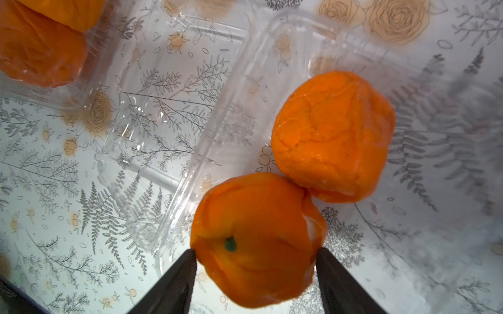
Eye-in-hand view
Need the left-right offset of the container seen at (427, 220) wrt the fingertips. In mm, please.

Right by 121 millimetres.

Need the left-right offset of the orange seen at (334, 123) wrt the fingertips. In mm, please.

Right by 39 millimetres.

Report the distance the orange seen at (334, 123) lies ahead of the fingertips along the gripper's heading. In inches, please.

0.9 inches.

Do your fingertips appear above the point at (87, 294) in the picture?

Yes.

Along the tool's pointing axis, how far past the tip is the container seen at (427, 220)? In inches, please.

1.2 inches.

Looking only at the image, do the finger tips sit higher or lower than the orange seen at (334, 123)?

Lower.

